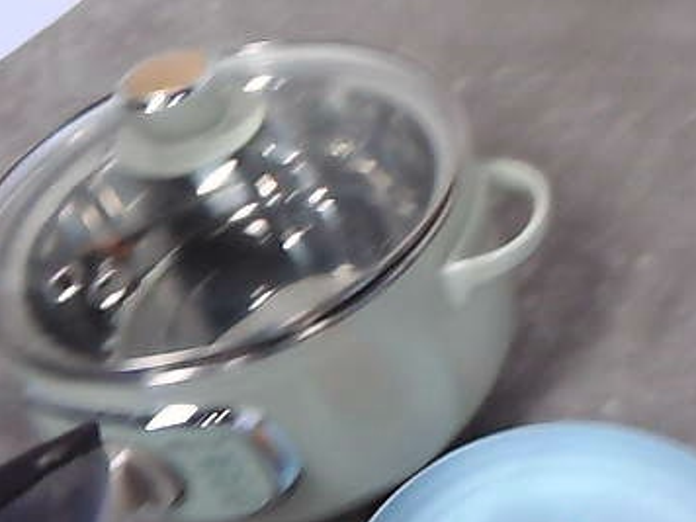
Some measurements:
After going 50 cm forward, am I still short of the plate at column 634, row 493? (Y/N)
N
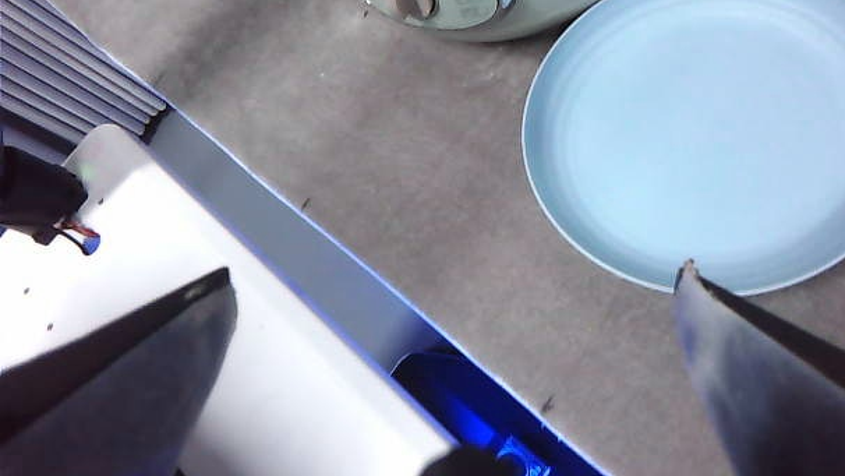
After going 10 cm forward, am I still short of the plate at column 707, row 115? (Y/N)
Y
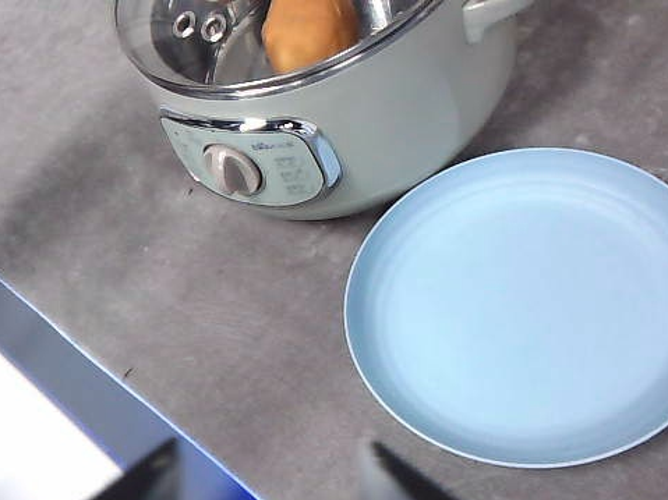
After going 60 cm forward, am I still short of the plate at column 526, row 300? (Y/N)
N
